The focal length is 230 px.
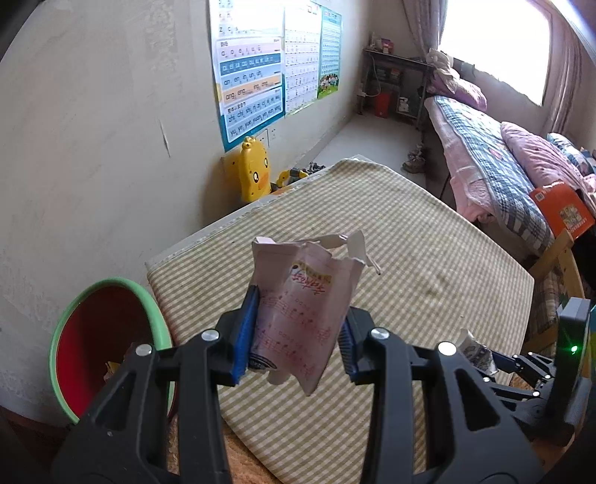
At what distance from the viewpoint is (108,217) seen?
1.186 ft

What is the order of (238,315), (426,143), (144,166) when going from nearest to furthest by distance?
(238,315), (144,166), (426,143)

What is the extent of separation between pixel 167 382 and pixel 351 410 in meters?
0.21

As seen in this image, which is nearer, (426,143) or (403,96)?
(426,143)

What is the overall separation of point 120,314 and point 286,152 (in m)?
0.95

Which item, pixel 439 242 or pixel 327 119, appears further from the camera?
pixel 327 119

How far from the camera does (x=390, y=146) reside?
159.3cm

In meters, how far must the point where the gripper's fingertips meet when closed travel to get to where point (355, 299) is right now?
0.17

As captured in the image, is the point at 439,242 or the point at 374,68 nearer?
the point at 439,242

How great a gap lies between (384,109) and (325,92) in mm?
1172

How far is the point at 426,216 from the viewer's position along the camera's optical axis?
0.39 metres

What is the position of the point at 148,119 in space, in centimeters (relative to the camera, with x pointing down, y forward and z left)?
(-24.5, 36.5, 31.6)

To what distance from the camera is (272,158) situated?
3.047 feet

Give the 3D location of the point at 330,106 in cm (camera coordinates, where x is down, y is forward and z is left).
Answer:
(-86.1, 135.7, -22.9)

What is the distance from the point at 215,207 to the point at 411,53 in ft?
8.37

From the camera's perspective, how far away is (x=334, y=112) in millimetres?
1472

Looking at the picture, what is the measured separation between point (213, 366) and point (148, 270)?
0.32 m

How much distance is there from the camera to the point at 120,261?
1.368 ft

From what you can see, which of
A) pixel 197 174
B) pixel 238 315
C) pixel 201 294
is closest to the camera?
pixel 238 315

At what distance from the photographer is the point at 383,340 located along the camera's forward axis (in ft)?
0.23

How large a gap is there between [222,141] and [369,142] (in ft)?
4.37

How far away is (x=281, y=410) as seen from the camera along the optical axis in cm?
18.7

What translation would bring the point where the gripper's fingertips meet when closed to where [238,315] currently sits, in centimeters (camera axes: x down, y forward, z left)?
(-0.1, -4.1, 2.4)

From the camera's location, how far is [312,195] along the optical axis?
0.42 m

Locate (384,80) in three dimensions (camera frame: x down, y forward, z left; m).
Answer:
(-1.615, 1.872, -0.918)

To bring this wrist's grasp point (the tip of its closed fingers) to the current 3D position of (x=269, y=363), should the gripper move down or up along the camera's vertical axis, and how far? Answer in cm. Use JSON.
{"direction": "down", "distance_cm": 1.9}

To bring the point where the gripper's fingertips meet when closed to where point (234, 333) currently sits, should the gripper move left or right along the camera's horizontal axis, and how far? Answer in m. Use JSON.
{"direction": "left", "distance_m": 0.023}
